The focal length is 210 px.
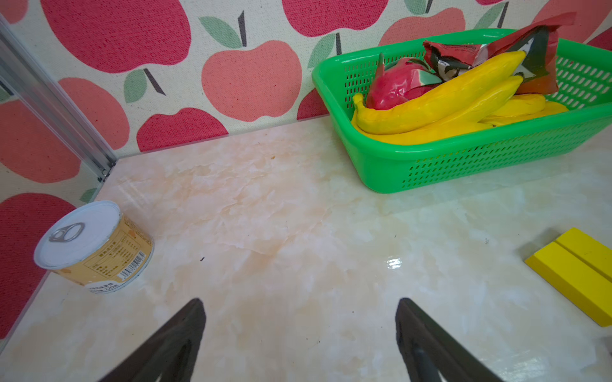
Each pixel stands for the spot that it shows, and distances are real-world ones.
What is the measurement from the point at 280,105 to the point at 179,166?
8.60 inches

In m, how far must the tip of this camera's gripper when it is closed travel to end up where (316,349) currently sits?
0.121

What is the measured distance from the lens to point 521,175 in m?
0.284

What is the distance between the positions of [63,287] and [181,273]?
0.142m

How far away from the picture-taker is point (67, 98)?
1.173 ft

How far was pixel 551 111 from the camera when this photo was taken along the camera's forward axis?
260 mm

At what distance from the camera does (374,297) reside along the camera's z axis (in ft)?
0.679

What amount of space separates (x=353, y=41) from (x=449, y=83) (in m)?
0.211

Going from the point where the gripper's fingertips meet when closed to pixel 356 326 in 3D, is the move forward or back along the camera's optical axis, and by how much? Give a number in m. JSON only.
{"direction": "forward", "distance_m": 0.097}

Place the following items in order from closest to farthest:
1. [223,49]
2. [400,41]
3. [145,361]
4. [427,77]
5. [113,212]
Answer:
[145,361], [113,212], [427,77], [223,49], [400,41]

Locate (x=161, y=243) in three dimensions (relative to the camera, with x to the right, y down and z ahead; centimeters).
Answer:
(-18.1, 6.8, 27.6)

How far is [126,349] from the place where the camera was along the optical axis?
0.667 ft

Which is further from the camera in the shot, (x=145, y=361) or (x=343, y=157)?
(x=343, y=157)

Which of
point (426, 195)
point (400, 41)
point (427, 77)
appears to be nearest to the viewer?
point (426, 195)

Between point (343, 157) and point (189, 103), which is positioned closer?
point (343, 157)

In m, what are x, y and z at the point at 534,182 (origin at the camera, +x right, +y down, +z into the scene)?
(0.299, -0.006, 0.275)

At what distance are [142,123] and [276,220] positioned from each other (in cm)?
34.2

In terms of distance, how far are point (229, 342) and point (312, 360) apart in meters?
0.077

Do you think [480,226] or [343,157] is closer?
[480,226]

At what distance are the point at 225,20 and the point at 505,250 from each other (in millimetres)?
466

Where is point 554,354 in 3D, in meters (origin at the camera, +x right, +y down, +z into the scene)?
(0.197, 0.122, 0.166)

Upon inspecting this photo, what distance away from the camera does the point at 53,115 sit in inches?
13.46

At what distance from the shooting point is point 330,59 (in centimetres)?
35.8

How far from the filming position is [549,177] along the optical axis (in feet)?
0.909

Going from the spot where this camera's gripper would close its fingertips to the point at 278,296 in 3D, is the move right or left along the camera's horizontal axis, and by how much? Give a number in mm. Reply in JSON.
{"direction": "left", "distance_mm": 24}

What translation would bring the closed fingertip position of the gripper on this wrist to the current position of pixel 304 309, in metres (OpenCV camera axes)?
(0.002, 0.060, 0.112)

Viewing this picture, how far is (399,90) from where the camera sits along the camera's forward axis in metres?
0.313
